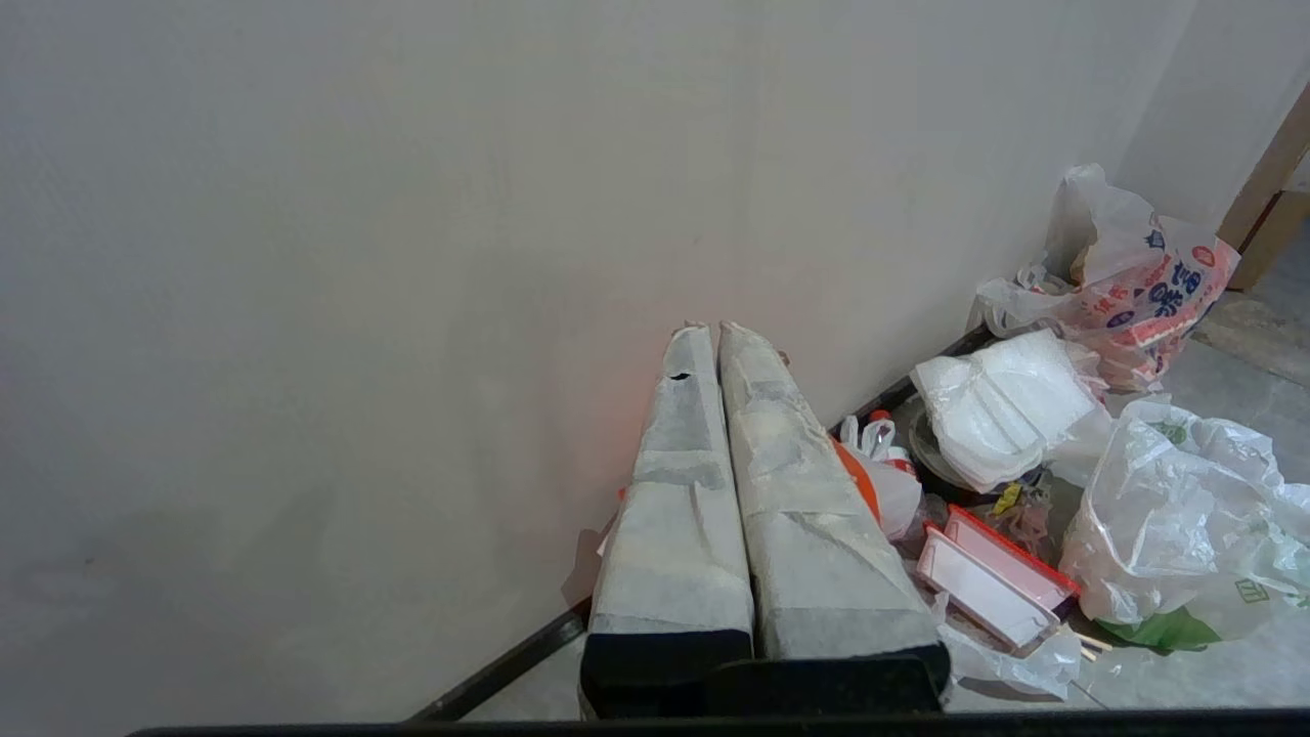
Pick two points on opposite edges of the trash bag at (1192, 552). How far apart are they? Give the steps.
True size ≈ 27.4 cm
Opposite edges: (1153, 645), (1245, 427)
Size in the image = √((1245 - 1153)² + (645 - 427)²) = 237 px
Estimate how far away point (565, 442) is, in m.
0.635
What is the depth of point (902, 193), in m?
0.785
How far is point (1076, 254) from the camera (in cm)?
121.5
